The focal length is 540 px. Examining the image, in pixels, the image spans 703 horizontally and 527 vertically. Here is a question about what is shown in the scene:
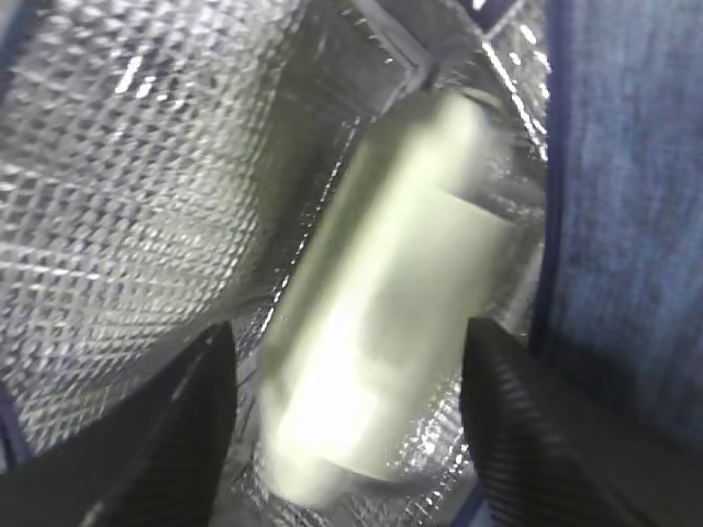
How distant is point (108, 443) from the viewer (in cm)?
7.3

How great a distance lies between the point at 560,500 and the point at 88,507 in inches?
2.27

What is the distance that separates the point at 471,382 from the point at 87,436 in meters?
0.071

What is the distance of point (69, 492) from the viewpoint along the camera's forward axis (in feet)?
0.202

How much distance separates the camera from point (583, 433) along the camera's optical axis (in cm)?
7.6

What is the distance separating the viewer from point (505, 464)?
0.094m

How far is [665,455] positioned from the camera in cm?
7.0

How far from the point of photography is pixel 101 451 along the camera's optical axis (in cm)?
7.1

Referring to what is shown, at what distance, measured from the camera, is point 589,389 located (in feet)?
0.345

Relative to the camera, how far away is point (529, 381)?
0.090m

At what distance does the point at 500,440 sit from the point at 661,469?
0.033 meters

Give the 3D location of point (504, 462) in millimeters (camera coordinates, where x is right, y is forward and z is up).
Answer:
(26, 95, -38)

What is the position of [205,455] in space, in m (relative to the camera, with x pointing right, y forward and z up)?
(-0.027, 0.098, -0.038)

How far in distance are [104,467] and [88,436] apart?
0.034ft

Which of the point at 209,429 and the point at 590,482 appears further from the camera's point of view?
the point at 209,429

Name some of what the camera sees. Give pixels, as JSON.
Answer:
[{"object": "box", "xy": [385, 298]}]

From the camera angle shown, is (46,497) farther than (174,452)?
No
